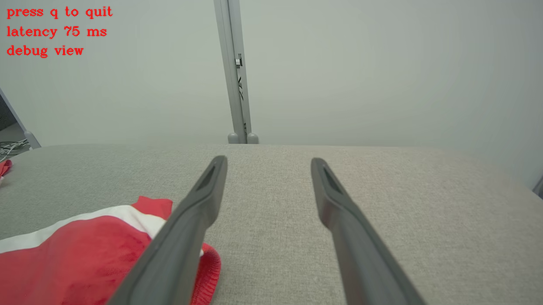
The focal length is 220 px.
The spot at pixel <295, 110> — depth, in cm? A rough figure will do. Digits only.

67

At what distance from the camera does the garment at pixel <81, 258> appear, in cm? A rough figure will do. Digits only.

14

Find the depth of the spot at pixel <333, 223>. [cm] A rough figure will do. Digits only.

8

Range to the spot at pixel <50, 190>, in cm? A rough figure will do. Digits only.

33

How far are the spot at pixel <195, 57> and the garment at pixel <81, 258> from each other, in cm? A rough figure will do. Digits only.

60

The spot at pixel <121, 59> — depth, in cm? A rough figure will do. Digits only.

65

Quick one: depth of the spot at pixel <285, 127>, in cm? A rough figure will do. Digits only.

71

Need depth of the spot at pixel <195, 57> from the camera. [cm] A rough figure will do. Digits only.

62

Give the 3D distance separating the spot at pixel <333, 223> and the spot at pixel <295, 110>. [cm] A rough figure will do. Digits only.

61

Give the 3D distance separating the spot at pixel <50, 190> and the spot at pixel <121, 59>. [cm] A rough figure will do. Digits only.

50

